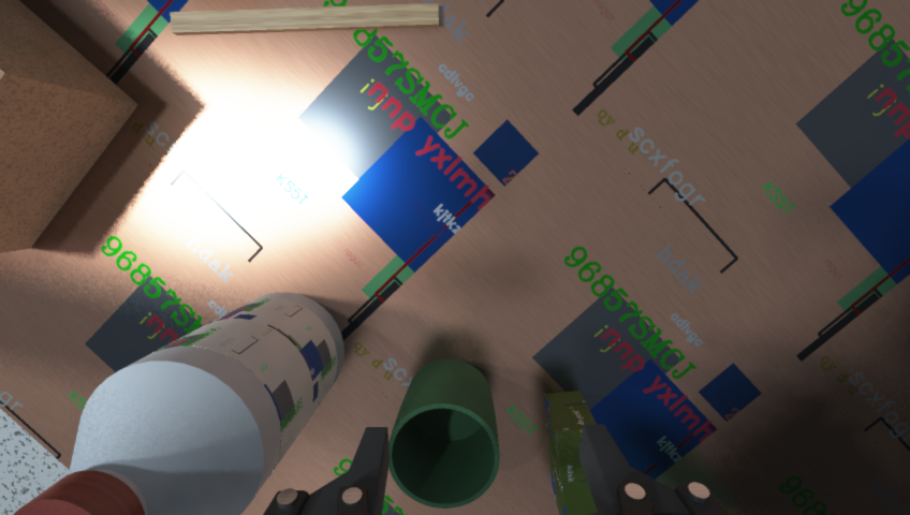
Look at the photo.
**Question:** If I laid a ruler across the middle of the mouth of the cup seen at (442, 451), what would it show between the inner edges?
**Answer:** About 5cm

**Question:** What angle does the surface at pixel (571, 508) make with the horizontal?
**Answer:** About 0°

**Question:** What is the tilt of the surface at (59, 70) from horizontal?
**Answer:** About 90°

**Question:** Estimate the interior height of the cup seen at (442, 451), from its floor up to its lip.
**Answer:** About 6cm

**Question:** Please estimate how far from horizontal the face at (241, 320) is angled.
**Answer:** About 90°

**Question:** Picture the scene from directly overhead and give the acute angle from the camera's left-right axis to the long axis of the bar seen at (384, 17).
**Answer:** About 1°

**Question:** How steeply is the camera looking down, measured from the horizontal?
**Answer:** About 81°

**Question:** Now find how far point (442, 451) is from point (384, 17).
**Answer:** About 24cm

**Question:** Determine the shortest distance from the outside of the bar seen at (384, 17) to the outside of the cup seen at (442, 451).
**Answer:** About 18cm

